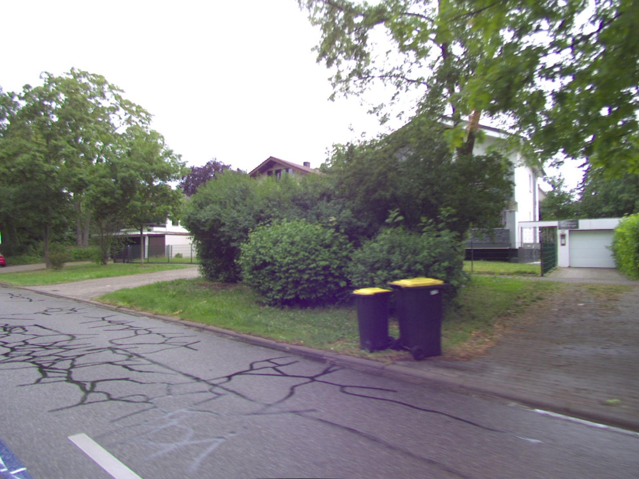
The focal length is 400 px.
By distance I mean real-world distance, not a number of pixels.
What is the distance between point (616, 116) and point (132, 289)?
14.6 metres

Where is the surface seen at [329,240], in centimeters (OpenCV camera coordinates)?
(21, 3, 877)

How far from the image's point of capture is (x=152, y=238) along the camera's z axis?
1506 inches

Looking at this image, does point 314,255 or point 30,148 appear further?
point 30,148

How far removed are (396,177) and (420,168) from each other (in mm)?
1187

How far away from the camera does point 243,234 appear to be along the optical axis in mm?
10773

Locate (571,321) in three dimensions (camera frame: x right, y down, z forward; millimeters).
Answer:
(4823, 1539, 7876)

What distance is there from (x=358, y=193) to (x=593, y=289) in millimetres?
7357

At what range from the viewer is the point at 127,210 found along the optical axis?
26.2m

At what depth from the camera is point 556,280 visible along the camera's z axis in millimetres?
13706

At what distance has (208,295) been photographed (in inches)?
433

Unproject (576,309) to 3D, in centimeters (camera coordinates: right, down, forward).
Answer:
(566, 149, 906)

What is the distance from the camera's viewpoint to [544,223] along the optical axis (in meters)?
24.3

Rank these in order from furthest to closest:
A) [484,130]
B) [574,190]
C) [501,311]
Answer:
[574,190] → [501,311] → [484,130]

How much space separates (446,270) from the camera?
7.65 m

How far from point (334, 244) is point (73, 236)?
4567 cm

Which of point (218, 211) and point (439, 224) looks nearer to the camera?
point (439, 224)

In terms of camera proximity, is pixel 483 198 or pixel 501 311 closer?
pixel 501 311

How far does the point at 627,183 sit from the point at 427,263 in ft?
146

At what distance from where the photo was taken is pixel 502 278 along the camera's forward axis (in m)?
14.1

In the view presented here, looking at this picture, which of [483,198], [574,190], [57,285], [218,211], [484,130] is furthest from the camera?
[574,190]

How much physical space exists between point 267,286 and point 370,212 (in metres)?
3.42

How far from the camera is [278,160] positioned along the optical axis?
3739cm
